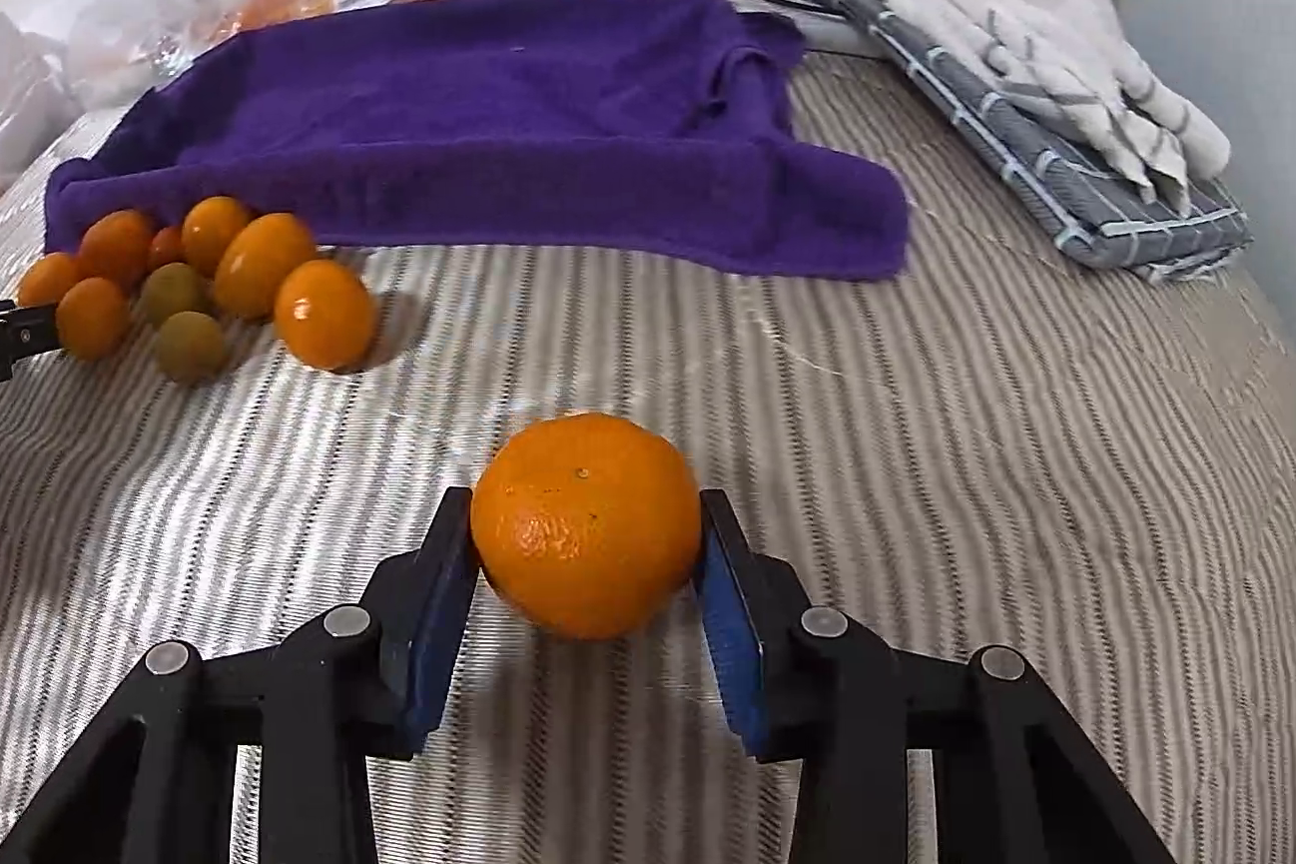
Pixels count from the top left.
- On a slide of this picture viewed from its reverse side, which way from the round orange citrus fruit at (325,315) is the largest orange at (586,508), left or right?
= left
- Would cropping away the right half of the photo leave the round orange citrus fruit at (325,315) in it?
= yes
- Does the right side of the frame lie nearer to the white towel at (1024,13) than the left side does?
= yes
